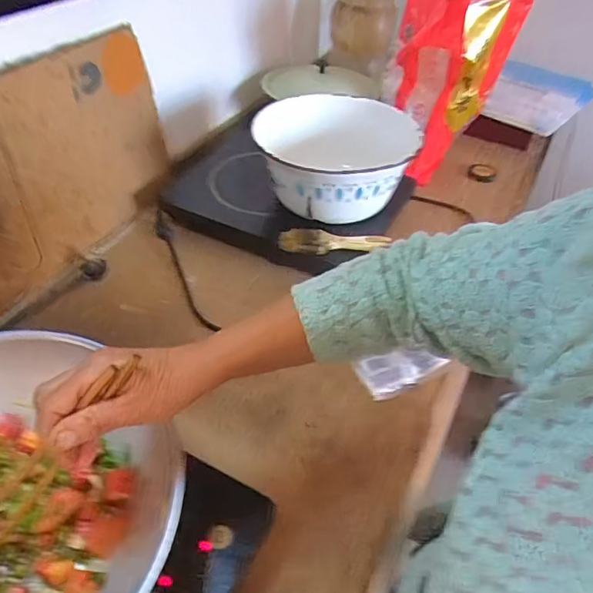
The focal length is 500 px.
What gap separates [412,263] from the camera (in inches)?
15.80

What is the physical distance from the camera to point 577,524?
0.22 m

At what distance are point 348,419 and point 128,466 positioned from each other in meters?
0.26

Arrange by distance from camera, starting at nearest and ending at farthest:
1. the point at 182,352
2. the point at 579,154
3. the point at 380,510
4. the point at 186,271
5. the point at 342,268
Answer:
the point at 182,352 → the point at 342,268 → the point at 380,510 → the point at 186,271 → the point at 579,154

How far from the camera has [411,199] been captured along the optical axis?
37.40 inches

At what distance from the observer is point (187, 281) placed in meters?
0.78

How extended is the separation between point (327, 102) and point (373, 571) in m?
0.69

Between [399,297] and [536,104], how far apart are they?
94.2cm

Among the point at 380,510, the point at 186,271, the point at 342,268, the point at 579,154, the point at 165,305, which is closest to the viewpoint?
the point at 342,268

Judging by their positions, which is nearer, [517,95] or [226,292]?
[226,292]

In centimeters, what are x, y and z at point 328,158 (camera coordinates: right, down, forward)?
(5.2, -22.6, 82.7)

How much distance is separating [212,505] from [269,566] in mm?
83

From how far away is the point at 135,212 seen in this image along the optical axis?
2.844 feet

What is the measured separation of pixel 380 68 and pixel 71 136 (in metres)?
0.70

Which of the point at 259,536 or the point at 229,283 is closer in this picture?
the point at 259,536

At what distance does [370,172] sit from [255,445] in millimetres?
390

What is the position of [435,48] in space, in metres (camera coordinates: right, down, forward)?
(0.234, -0.417, 0.851)

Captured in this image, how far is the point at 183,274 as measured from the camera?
77.3 cm

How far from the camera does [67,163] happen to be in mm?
722

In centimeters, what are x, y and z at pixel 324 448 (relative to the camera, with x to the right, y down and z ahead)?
(3.2, 17.2, 57.0)

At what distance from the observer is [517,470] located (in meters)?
0.27

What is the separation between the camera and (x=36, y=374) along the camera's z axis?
0.49 meters
